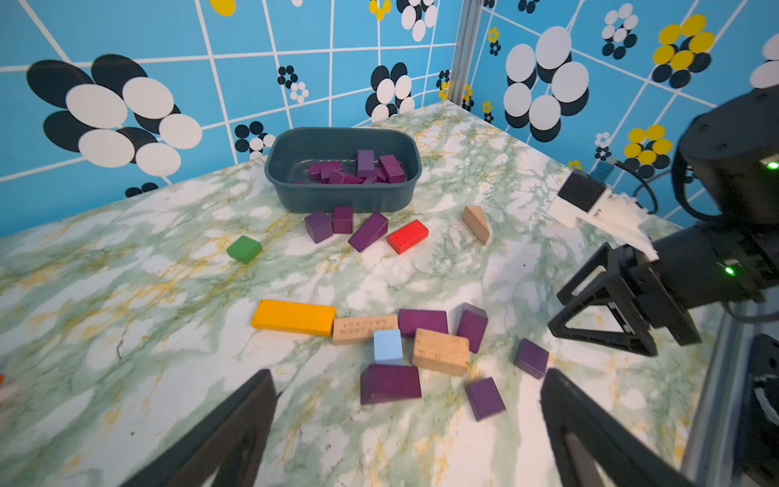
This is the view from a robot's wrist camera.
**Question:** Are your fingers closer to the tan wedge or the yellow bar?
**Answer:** The yellow bar.

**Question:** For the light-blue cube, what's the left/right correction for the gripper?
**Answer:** Left by 15 mm.

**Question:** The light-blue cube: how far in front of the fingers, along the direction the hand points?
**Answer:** 147 mm.

